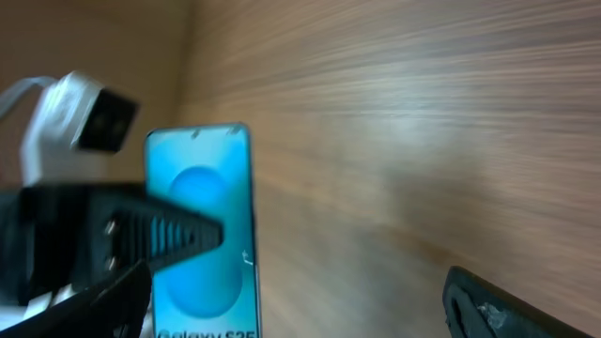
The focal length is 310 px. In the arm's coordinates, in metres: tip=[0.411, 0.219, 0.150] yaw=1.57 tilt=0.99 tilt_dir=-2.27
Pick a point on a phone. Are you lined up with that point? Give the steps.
Phone: at (199, 165)
Going straight down, the gripper lands at: (486, 244)
Offset right in the image ~ -0.102 m
Offset up in the image ~ 0.048 m
Image right, in the arm's axes = (cos(yaw), sin(yaw)) = (cos(1.57), sin(1.57)) = (0.001, 1.000)
Image up, in the arm's axes = (-sin(yaw), cos(yaw)) = (-1.000, 0.001)
Move = offset right * image right + offset up * image up = -0.102 * (0.001, 1.000) + 0.048 * (-1.000, 0.001) = (-0.048, -0.102) m
Target = tip + move = (0.411, 0.219) + (-0.048, -0.102) = (0.363, 0.117) m
Length of the move = sqrt((-0.048)**2 + (-0.102)**2) = 0.113 m
Lined up (within 0.02 m)? 0.113 >= 0.02, so no
